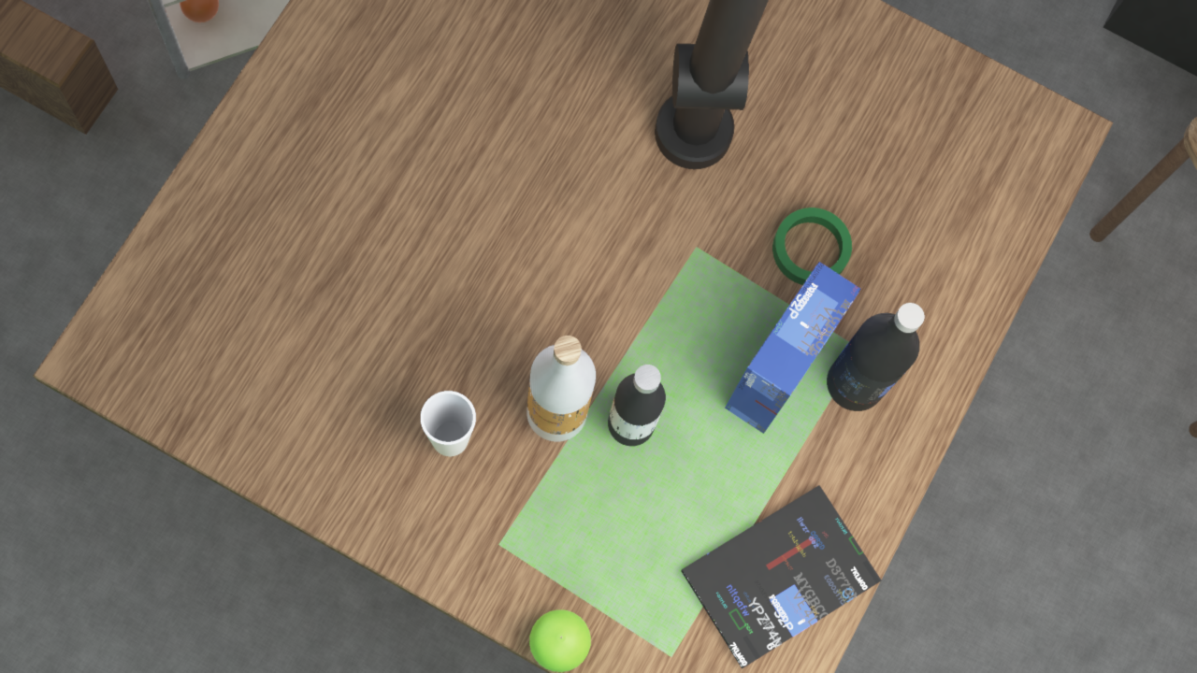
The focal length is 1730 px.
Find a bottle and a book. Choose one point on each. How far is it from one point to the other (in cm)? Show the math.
Bottle: pixel (637, 407), depth ≈ 203.0 cm
Book: pixel (780, 576), depth ≈ 213.7 cm
Gap across the image ≈ 27.8 cm
Depth gap = 213.7 - 203.0 = 10.7 cm
Total distance = sqrt(gap across the image^2 + depth gap^2) = sqrt(27.8^2 + 10.7^2) = 29.8 cm
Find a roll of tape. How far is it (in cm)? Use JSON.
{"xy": [814, 218], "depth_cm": 226.8}
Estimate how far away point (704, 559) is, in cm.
213.7
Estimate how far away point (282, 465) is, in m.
2.153
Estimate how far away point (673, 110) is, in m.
2.279
